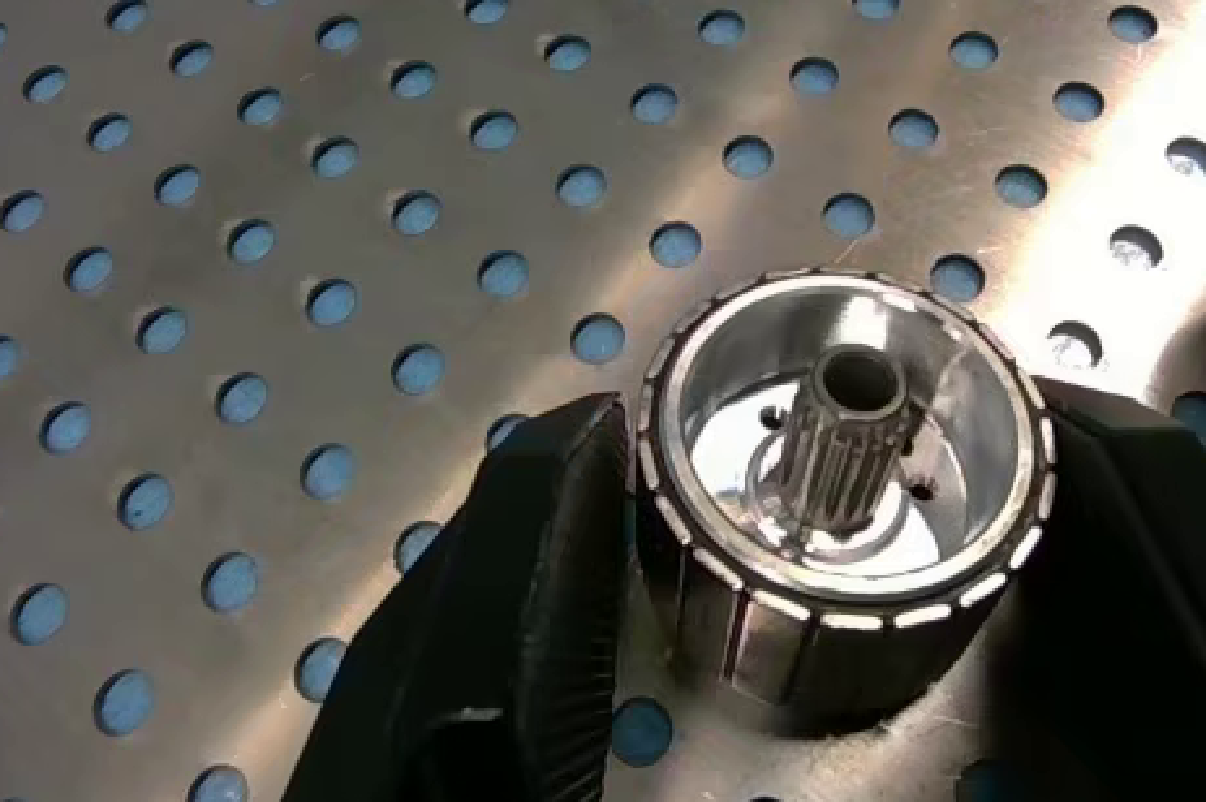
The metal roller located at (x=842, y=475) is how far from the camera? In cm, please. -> 8.5 cm
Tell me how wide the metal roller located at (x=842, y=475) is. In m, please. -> 0.036 m
